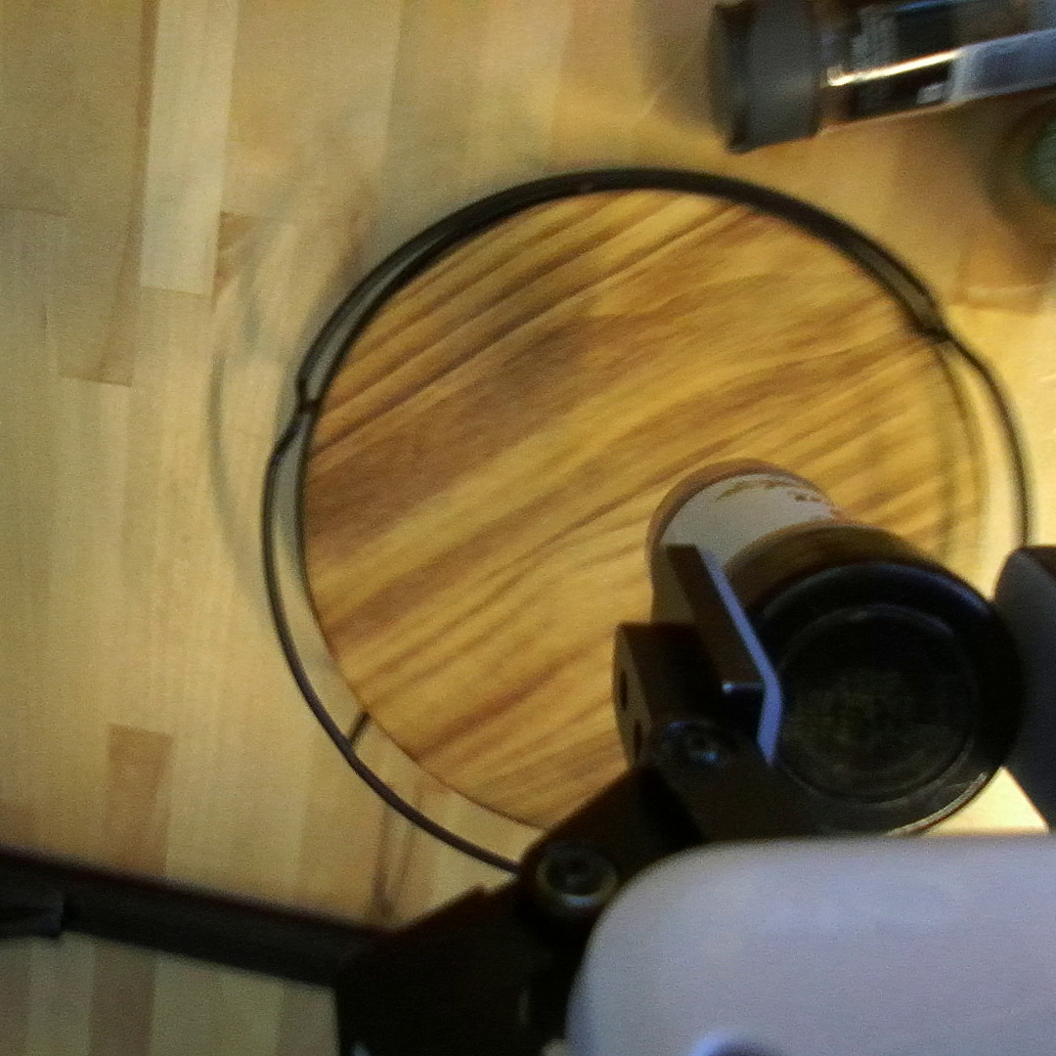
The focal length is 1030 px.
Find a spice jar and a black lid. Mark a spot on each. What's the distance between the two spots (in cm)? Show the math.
Spice jar: pixel (824, 64), depth ~ 29.7 cm
Black lid: pixel (766, 57), depth ~ 29.7 cm
Gap across the image ~ 1.7 cm
Depth gap = 29.7 - 29.7 = 0.0 cm
Straight-line distance = sqrt(gap across the image**2 + depth gap**2) = sqrt(1.7**2 + 0.0**2) = 1.7 cm
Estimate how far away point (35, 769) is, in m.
0.43
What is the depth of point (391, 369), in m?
0.35
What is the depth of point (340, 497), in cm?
36.0
